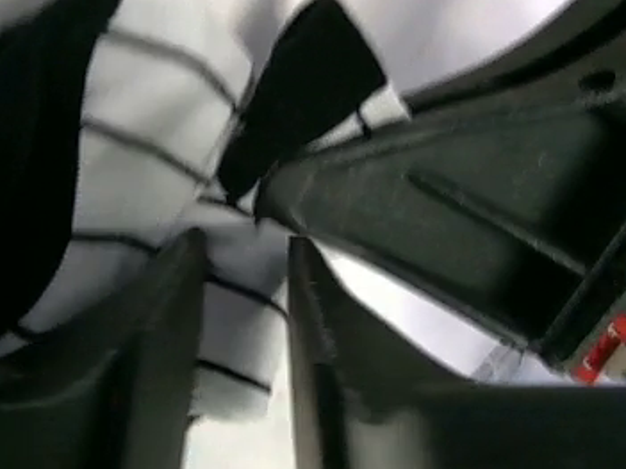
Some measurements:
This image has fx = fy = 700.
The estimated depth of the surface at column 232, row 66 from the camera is 14.4 cm.
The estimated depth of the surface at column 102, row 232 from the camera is 12.8 cm.
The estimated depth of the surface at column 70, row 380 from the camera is 7.2 cm.
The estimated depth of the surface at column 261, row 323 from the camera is 16.3 cm.
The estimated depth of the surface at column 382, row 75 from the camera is 15.8 cm.
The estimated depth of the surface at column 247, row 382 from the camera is 16.4 cm.
